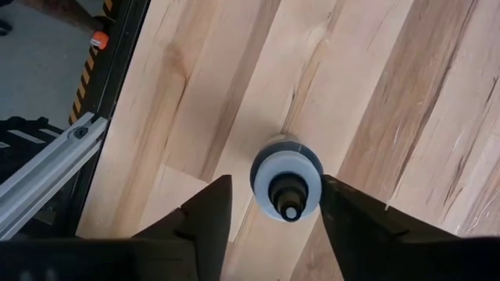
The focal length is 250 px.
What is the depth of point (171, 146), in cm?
20.6
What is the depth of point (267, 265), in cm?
20.7
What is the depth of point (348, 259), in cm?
7.9
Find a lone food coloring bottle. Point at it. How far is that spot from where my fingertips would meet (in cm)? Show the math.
Where the fingertips would meet: at (276, 184), depth: about 10.9 cm
Lone food coloring bottle: at (287, 179), depth: about 9.7 cm
Forward = object depth - fingertip depth = 9.7 - 10.9 = -1.2 cm
Right of the fingertips: about 0.3 cm
Down from the fingertips: about -0.4 cm
Distance = sqrt(forward^2 + right^2 + down^2) = sqrt((-1.2)^2 + 0.3^2 + (-0.4)^2) = 1.3 cm
